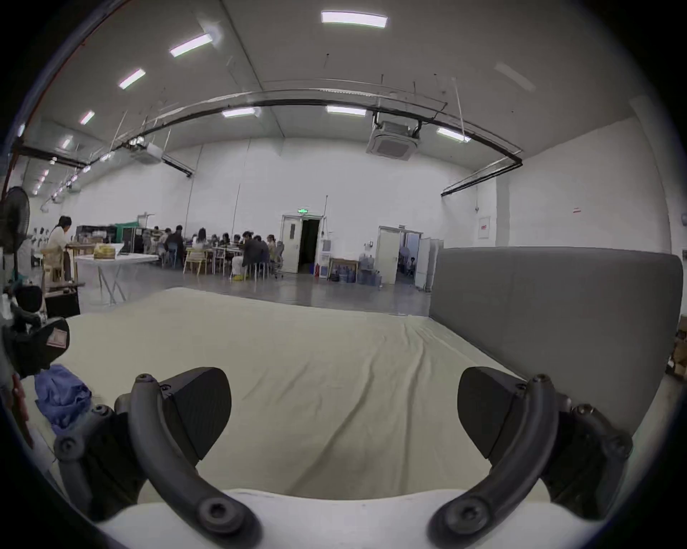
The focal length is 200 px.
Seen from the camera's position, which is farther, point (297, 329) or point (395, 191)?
point (395, 191)

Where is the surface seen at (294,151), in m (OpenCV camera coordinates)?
(-1.866, -4.734, 6.748)

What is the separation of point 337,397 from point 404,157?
15.870ft

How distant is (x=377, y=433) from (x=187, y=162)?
34.464 feet

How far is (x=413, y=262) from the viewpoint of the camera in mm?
7965

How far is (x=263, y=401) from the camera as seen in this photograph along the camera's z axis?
1.343 ft

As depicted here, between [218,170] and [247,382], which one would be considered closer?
[247,382]

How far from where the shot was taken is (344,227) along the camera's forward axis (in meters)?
7.188

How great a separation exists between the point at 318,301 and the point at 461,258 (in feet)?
10.029

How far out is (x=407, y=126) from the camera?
3.255 meters

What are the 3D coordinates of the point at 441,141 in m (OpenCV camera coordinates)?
(3.518, -4.797, 5.743)

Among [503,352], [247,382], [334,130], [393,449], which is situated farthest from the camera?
[334,130]

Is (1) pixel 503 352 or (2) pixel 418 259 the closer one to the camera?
(1) pixel 503 352

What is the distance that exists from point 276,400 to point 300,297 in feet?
11.900

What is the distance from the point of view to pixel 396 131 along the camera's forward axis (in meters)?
3.238

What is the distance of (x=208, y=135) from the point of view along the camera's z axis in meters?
5.754

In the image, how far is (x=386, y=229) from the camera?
729.6cm

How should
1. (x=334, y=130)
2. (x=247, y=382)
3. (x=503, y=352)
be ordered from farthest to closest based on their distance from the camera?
(x=334, y=130), (x=503, y=352), (x=247, y=382)

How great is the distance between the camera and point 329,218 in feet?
23.370

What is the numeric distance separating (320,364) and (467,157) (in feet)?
29.690

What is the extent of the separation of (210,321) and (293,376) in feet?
1.807

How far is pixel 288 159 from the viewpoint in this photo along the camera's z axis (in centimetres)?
676.8

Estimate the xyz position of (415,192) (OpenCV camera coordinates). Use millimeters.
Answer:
(2791, -3202, 7192)
